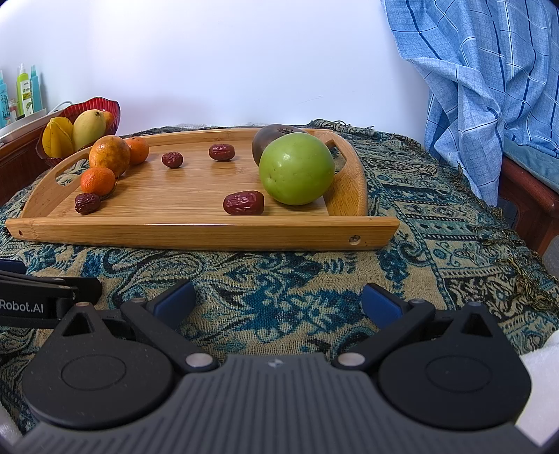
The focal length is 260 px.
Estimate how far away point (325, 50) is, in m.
0.520
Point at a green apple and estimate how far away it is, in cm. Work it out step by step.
Position in the image: (296, 168)
Endpoints: (263, 186), (330, 151)
Apparent size = √((330 - 263)² + (186 - 151)²) = 76 px
True size ≈ 5.7 cm
Distance = focal length · true size / apparent size = 260 · 5.7 / 76 = 19.5 cm
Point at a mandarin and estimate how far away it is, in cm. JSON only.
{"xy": [97, 181], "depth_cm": 21.1}
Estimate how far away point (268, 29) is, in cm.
49.4
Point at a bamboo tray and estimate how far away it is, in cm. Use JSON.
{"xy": [196, 234], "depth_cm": 16.8}
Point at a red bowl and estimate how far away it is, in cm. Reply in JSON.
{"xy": [108, 104], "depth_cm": 46.4}
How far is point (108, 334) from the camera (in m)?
0.057
